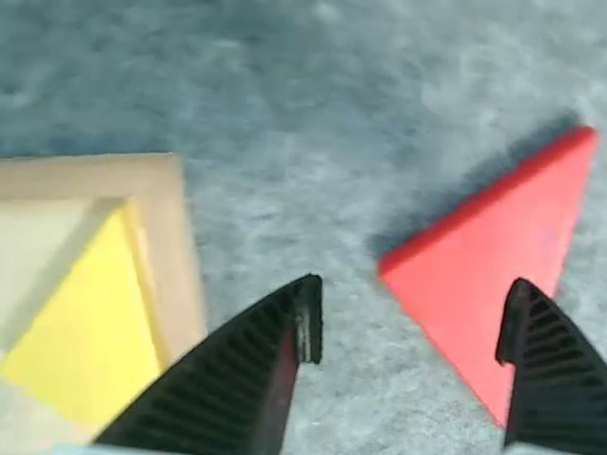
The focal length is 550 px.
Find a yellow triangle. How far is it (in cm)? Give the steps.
Position in the image: (85, 358)
Endpoints: (59, 288), (159, 361)
Size in pixels = sqrt((159 - 59)^2 + (361 - 288)^2) = 124 px
Real size ≈ 3.4 cm
Distance = focal length * real size / size in pixels = 550 * 3.4 / 124 = 15.1 cm
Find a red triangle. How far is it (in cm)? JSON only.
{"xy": [449, 277], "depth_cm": 15.3}
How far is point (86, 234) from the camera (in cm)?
15.5
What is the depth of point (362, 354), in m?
0.17
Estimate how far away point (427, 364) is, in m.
0.17
